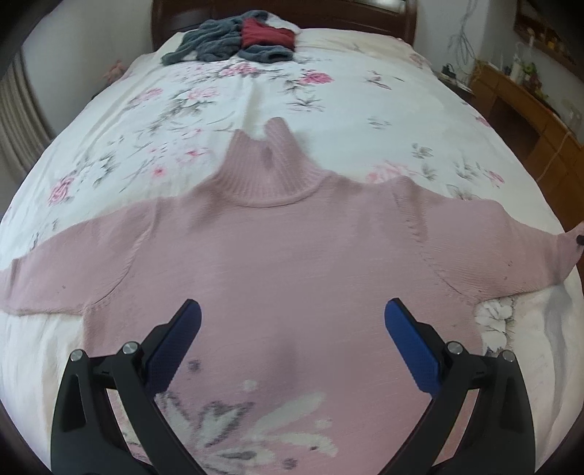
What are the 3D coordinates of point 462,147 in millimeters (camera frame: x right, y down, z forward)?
(349, -192, 332)

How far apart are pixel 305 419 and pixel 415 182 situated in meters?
0.32

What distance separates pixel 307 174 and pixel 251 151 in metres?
0.11

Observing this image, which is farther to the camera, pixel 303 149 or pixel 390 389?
pixel 303 149

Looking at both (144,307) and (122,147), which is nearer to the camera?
(144,307)

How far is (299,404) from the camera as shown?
0.15 m

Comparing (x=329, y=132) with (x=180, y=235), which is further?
(x=329, y=132)

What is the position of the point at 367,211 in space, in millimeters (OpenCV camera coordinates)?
(88, -34, 253)

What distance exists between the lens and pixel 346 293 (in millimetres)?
204

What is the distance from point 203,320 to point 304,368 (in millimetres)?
103

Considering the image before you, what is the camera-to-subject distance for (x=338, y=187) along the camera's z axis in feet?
0.90

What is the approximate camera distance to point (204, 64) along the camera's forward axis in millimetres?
596

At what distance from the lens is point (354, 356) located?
172mm

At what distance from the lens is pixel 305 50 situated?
2.211ft

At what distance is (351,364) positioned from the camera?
16.8 cm

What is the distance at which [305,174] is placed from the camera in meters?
0.29

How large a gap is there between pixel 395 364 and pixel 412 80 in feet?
2.74
